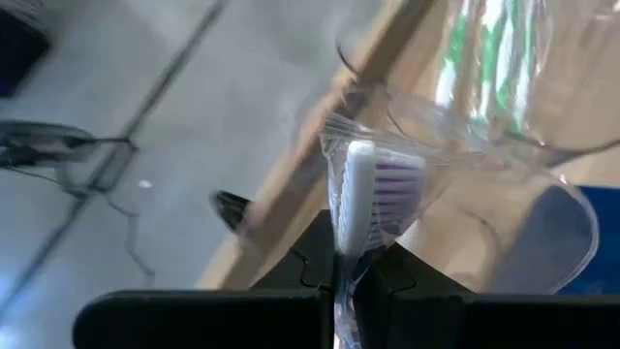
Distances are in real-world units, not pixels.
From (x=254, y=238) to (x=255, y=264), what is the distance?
2.4cm

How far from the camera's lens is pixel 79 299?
1.40 meters

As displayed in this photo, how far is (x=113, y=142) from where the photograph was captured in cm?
158.2

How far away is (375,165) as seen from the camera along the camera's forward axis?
0.06 metres

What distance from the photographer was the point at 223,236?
1.27 meters

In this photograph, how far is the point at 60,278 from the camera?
1467mm

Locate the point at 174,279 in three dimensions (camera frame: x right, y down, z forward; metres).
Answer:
(-0.564, 0.421, 1.281)

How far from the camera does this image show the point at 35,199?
5.492 ft

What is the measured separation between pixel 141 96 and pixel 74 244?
0.81m

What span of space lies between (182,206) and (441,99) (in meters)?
1.31

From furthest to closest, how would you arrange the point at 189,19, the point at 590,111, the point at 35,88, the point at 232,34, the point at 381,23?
the point at 35,88
the point at 189,19
the point at 232,34
the point at 381,23
the point at 590,111

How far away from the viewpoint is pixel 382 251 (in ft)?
0.24

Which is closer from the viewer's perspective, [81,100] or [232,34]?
[232,34]

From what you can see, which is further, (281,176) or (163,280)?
(163,280)

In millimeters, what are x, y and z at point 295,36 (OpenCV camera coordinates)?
(-75, -654, 1452)

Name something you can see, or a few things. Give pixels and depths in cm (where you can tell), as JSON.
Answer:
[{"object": "clear bin wall", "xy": [542, 233]}, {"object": "wrapped toothbrush", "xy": [368, 198], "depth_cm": 6.7}]

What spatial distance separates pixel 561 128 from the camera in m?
0.25

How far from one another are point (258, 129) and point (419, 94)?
1.14 m
